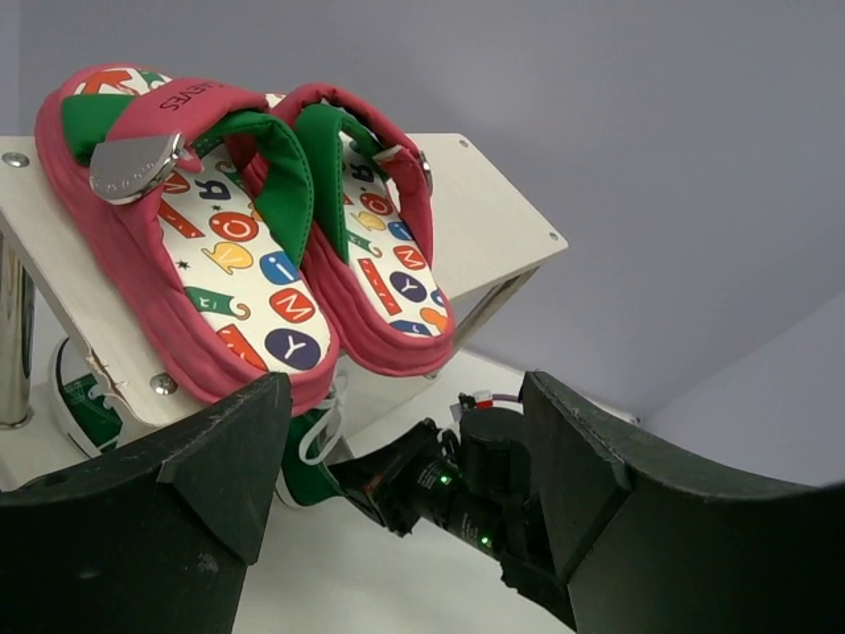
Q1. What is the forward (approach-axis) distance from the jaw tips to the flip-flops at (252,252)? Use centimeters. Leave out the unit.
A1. 11.5

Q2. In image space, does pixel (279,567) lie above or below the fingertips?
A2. Below

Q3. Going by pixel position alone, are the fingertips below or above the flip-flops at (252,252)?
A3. Below

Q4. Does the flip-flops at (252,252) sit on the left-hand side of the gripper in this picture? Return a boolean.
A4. True

